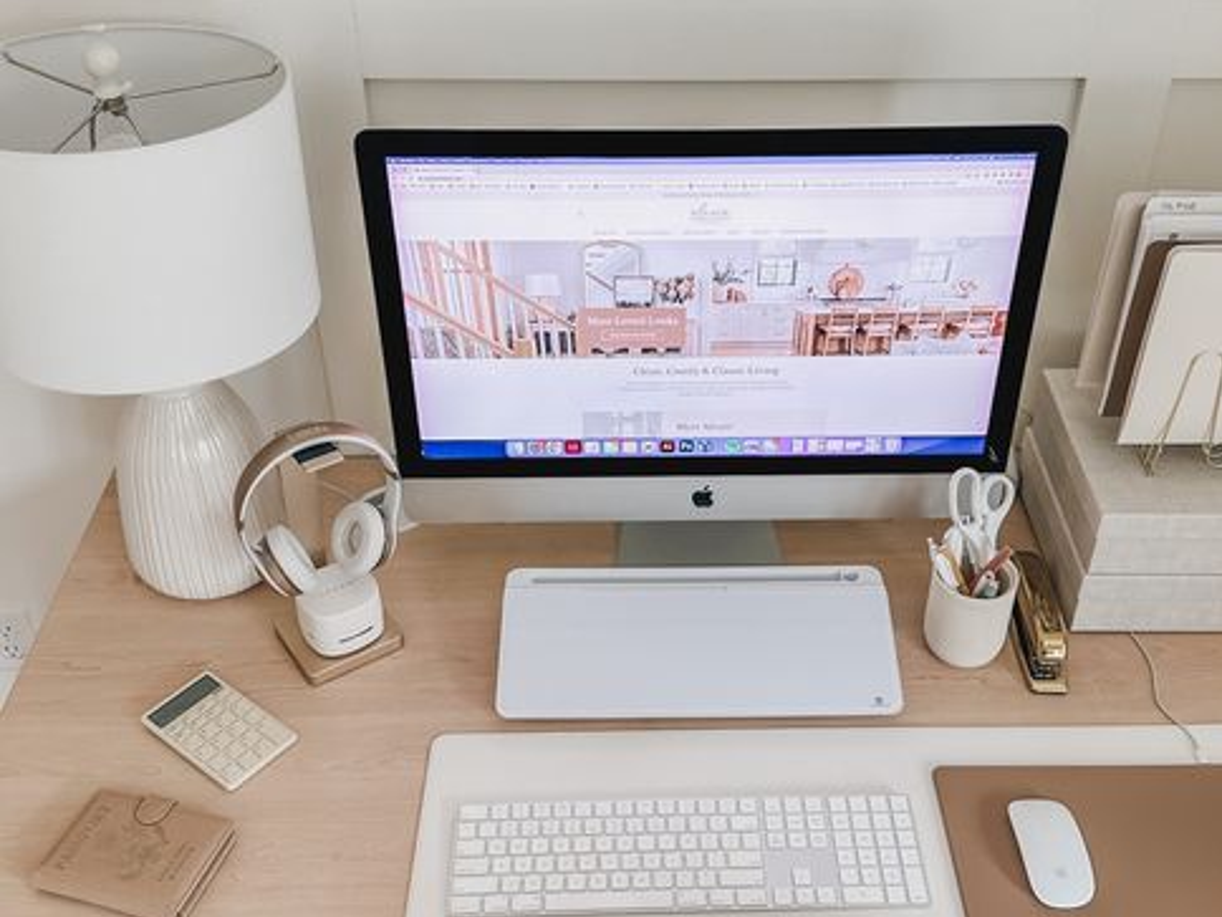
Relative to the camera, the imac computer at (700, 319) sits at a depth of 184.4 cm.
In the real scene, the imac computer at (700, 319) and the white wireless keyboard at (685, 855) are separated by 49.3 cm, point to point.
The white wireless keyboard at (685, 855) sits 172.6 cm from the camera.
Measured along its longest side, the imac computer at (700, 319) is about 60.8 cm.
